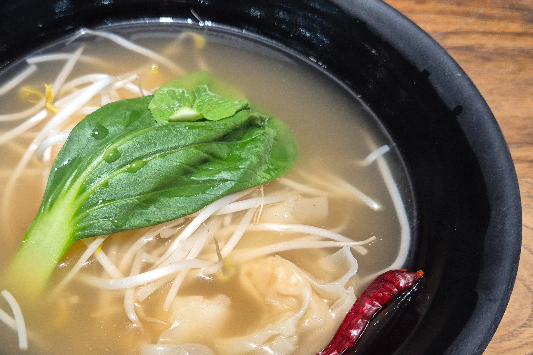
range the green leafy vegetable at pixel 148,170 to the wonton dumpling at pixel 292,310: 6.7 centimeters
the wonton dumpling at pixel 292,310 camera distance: 24.5 centimeters
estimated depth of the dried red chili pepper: 23.1 centimeters
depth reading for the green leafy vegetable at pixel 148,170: 24.1 centimeters
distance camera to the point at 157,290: 25.2 centimeters
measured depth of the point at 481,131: 22.8 centimeters
